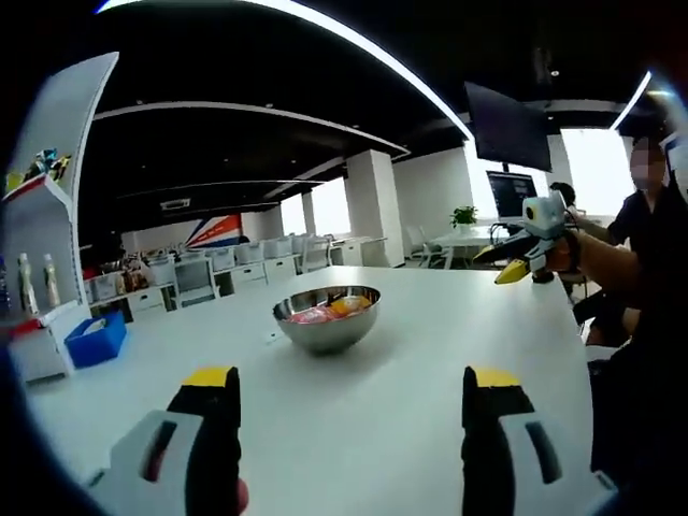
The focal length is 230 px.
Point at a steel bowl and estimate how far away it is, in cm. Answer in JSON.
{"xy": [326, 335], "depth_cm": 33.5}
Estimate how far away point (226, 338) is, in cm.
48.1
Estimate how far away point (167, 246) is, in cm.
542.4
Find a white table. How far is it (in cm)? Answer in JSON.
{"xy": [452, 333], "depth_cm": 38.8}
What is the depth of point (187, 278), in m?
1.78
